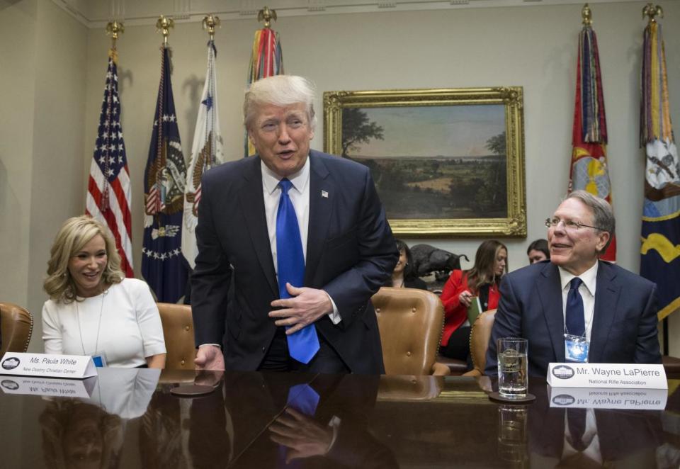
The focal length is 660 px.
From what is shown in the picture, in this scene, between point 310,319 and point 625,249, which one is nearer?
point 310,319

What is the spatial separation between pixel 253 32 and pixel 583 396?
19.2ft

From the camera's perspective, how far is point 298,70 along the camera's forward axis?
6684 mm

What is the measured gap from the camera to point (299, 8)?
21.9ft

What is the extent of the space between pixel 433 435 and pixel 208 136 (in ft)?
17.4

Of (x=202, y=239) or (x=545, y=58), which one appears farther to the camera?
(x=545, y=58)

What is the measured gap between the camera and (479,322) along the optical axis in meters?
2.71

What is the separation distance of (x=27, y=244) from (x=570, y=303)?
16.4 ft

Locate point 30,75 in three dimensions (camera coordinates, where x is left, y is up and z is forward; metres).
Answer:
(2.78, 1.43, 5.95)

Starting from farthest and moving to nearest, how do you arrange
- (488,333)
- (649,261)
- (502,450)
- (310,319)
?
(649,261) → (488,333) → (310,319) → (502,450)

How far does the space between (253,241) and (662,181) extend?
188 inches

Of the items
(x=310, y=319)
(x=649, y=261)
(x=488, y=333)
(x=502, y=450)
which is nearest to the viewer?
(x=502, y=450)

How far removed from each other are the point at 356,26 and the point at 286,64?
799 mm

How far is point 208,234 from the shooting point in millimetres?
2348

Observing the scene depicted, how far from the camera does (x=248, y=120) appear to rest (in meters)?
2.23

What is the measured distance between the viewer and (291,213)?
2225mm

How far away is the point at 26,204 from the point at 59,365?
453cm

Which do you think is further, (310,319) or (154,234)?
(154,234)

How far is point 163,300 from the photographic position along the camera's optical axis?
6109 millimetres

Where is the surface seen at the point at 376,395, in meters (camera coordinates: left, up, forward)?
(-0.09, -0.39, 1.58)

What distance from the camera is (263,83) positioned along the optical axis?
2170 mm

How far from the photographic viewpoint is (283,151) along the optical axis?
85.4 inches

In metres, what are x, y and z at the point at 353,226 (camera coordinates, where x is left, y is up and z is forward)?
(-0.05, 0.03, 2.29)
